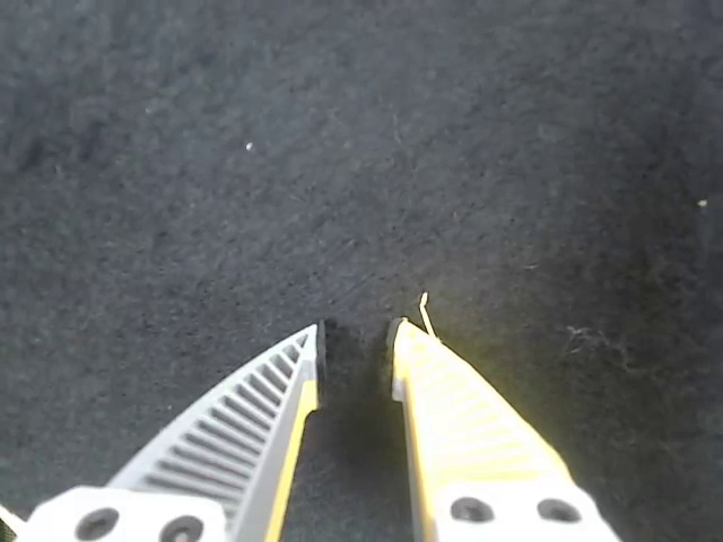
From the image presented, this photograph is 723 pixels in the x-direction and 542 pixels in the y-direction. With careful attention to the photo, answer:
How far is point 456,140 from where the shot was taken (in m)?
0.133

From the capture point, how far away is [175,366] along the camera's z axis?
154mm

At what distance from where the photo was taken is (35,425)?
0.535 ft

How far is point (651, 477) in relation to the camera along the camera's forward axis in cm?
14.8

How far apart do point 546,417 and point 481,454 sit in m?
0.072

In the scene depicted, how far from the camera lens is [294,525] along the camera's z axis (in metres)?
0.163

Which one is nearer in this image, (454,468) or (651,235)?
(454,468)

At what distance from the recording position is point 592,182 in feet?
0.434

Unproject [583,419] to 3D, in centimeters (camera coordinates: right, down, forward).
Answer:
(6.3, 4.2, 14.6)

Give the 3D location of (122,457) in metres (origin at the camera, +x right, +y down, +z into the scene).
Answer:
(-0.075, 0.058, 0.162)

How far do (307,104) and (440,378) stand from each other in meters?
0.079

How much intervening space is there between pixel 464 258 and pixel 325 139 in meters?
0.049

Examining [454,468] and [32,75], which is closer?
[454,468]

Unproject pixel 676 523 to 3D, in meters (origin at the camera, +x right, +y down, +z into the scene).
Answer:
(0.094, 0.075, 0.152)

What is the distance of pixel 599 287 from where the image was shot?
138 mm

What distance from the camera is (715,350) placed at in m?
0.138

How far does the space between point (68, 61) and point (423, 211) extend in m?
0.104

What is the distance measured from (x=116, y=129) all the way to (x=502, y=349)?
0.404ft

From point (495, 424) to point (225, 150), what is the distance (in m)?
0.098

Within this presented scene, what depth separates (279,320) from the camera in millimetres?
148

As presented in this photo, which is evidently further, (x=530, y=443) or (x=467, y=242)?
(x=467, y=242)
